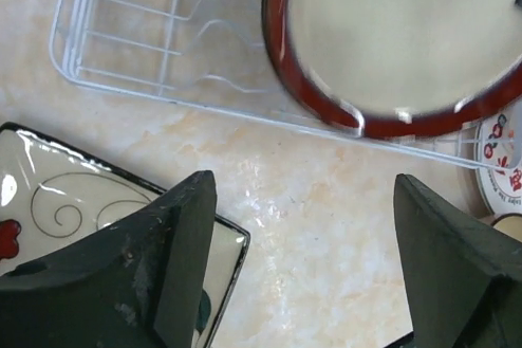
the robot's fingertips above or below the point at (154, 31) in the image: below
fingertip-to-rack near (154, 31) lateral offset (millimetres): left 127
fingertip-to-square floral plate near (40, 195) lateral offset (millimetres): left 190
